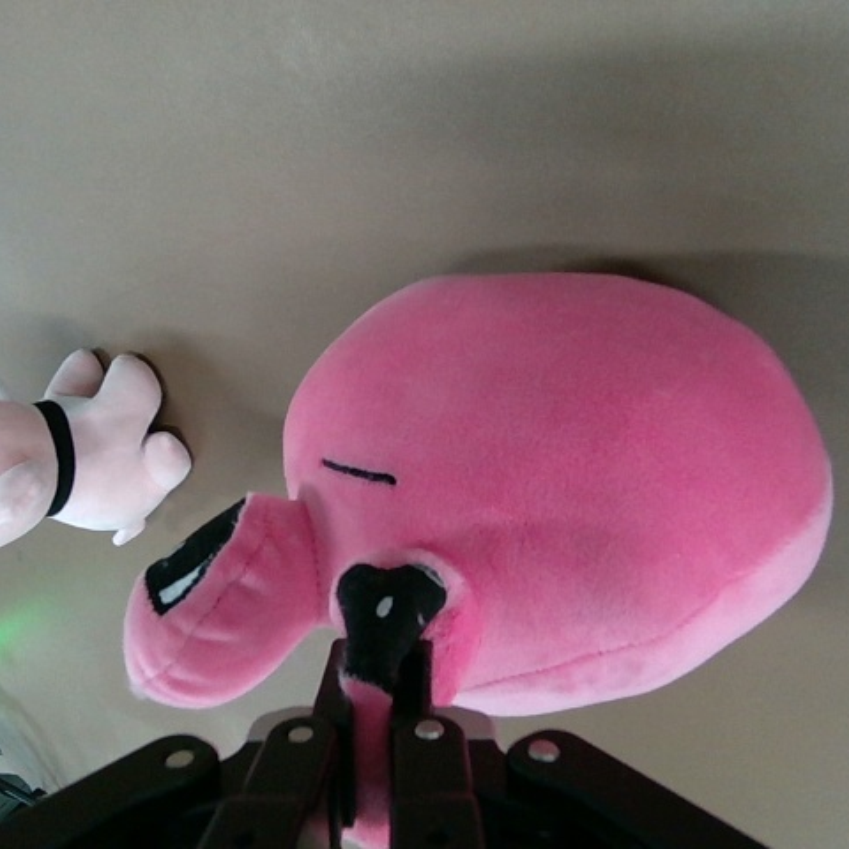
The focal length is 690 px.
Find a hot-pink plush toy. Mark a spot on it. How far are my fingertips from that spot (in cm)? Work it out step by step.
Where the fingertips would meet: at (382, 676), depth ≈ 16.4 cm
Hot-pink plush toy: at (561, 473), depth ≈ 18.8 cm
Forward = object depth - fingertip depth = 18.8 - 16.4 = 2.4 cm
Right of the fingertips ≈ 4.8 cm
Down from the fingertips ≈ -4.7 cm
Distance = √(forward² + right² + down²) = √(2.4² + 4.8² + (-4.7)²) = 7.1 cm
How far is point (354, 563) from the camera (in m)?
0.183
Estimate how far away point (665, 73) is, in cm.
24.4
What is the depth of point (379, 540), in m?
0.186
